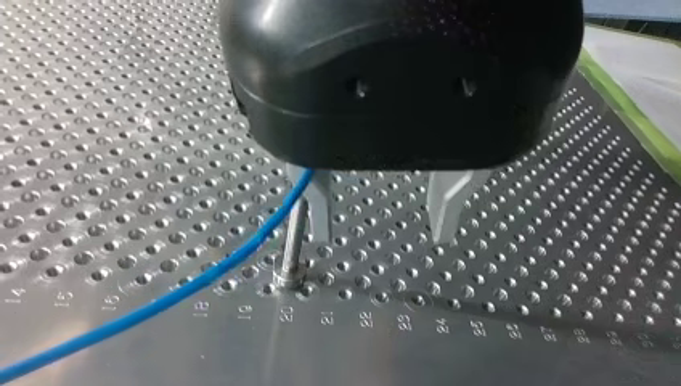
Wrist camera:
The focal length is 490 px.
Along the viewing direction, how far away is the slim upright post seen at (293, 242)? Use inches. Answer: 9.3 in
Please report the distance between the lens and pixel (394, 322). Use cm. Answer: 24.7 cm
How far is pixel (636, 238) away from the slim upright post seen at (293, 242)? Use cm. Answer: 25.6 cm
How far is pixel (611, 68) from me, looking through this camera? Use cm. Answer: 64.3 cm
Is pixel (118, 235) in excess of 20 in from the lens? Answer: no
